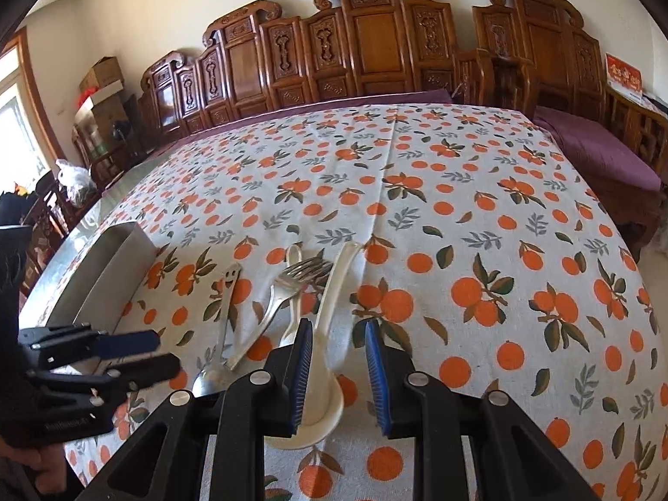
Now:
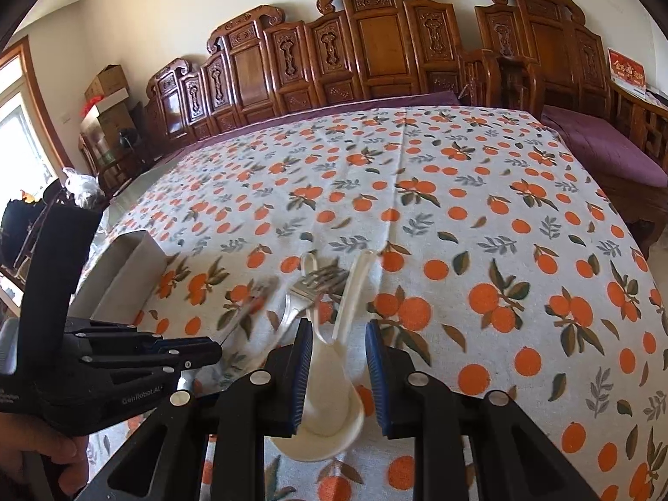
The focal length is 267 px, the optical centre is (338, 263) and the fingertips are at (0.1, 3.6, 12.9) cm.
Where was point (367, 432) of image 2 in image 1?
[348, 422]
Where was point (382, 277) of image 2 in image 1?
[366, 269]
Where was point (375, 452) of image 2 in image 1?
[356, 442]
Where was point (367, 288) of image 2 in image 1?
[350, 279]
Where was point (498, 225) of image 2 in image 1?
[484, 221]
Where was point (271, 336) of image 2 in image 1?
[255, 326]
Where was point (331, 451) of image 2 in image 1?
[312, 440]
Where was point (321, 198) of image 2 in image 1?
[309, 191]
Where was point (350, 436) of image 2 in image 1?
[331, 425]
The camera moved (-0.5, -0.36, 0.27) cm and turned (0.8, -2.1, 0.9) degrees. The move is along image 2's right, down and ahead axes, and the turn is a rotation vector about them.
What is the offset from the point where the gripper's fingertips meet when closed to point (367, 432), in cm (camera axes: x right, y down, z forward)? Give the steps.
In image 1: (348, 422)
Lens distortion: too large to triangulate
Depth ≈ 13.5 cm
Right of the camera ≈ 1.7 cm
Down from the camera ≈ 10.1 cm
From the fingertips = (right, down, depth) - fingertips = (1.7, 10.1, 13.5) - (0.1, 3.6, 12.9) = (1.6, 6.5, 0.6) cm
Would the fingertips close on that exact spot? no
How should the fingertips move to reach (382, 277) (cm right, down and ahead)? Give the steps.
In image 1: (366, 269)
Lens distortion: small
With the camera's turn undone = (366, 269) rotated by (-0.8, 2.1, -0.9) degrees = (376, 272)
Disparity in x = 376 - 382 = -6 px, too small to triangulate
Depth ≈ 21.3 cm
Right of the camera = (x - centre x) · depth / focal length = (382 - 338) · 21.3 / 267 = 3.5 cm
Down from the camera = (y - centre y) · depth / focal length = (277 - 263) · 21.3 / 267 = 1.1 cm
From the fingertips = (right, down, depth) - fingertips = (3.5, 1.1, 21.3) - (0.1, 3.6, 12.9) = (3.4, -2.5, 8.4) cm
Would the fingertips close on that exact spot? no
